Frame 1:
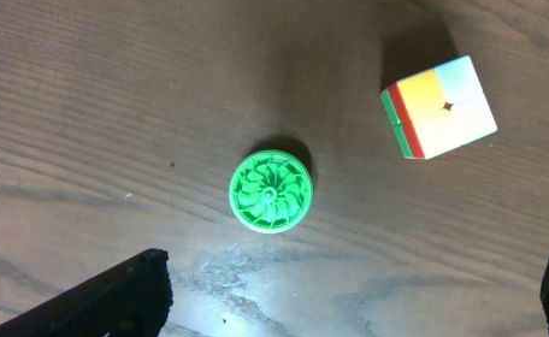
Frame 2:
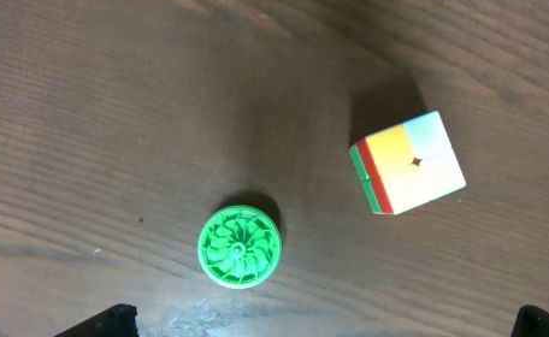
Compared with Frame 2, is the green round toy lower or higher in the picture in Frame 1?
higher

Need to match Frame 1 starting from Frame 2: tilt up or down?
down

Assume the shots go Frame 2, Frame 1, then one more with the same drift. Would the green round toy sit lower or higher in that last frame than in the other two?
higher

